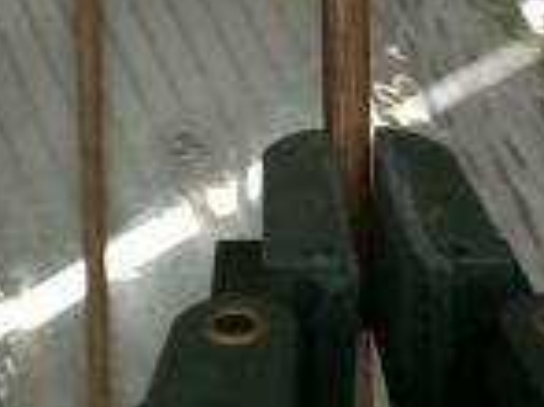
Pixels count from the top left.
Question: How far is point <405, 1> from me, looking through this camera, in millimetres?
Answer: 254 mm from the camera.

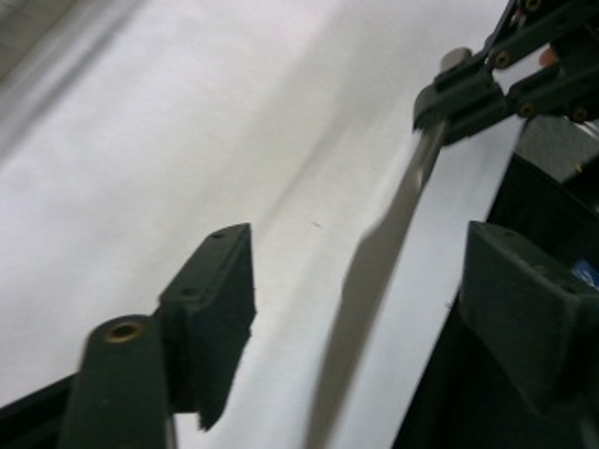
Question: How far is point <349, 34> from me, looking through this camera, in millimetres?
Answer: 266 mm from the camera.

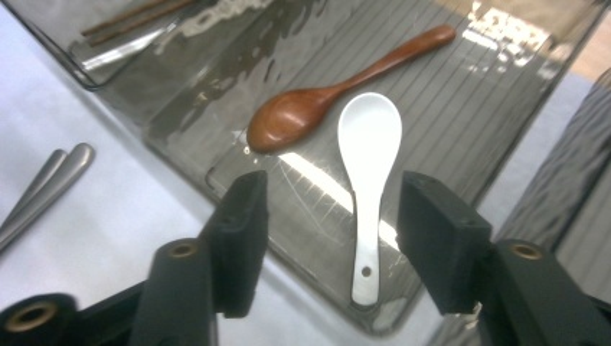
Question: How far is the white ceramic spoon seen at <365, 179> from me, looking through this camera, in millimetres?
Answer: 206 mm from the camera.

